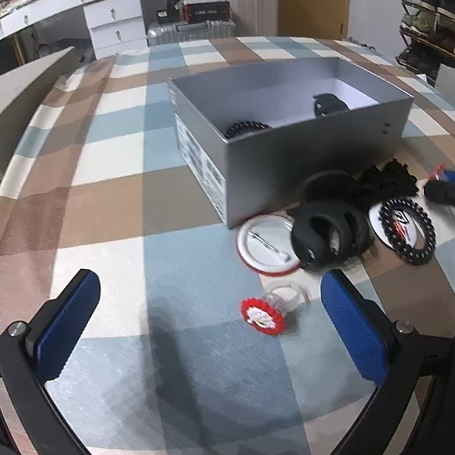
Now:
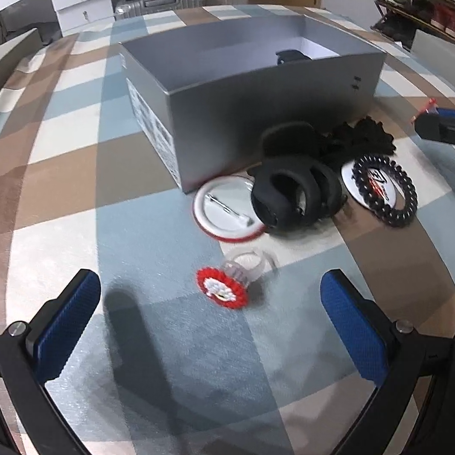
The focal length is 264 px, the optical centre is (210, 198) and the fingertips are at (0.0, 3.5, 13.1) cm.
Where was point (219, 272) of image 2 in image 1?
[262, 303]
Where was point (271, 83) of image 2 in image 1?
[312, 132]
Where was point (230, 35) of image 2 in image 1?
[271, 76]
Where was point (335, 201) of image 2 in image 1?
[364, 242]
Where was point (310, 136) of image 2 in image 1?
[345, 183]
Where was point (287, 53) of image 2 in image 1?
[324, 98]
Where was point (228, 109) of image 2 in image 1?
[275, 155]
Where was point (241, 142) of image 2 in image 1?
[281, 185]
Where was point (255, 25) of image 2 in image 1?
[294, 66]
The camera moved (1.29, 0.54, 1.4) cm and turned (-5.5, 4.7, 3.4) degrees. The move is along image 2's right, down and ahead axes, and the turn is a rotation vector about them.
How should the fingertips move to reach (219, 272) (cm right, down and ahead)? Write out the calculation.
Match in image 1: (262, 303)
Lens distortion: too large to triangulate
Depth by eye ≈ 9.8 cm
Right of the camera = (x - centre x) × depth / focal length = (219 - 210) × 9.8 / 264 = 0.3 cm
Down from the camera = (y - centre y) × depth / focal length = (272 - 198) × 9.8 / 264 = 2.7 cm
From the fingertips = (right, down, depth) - fingertips = (0.3, 2.7, 9.8) - (0.0, 3.5, 13.1) = (0.3, -0.8, -3.3) cm
Between the fingers? maybe
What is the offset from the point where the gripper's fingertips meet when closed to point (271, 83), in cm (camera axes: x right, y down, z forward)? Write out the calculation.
Match in image 1: (312, 132)
Lens distortion: too large to triangulate
Depth by eye ≈ 12.4 cm
Right of the camera ≈ 3.2 cm
Down from the camera ≈ -5.9 cm
From the fingertips = (right, down, depth) - fingertips = (3.2, -5.9, 12.4) - (0.0, 3.5, 13.1) = (3.2, -9.4, -0.7) cm
Between the fingers? no
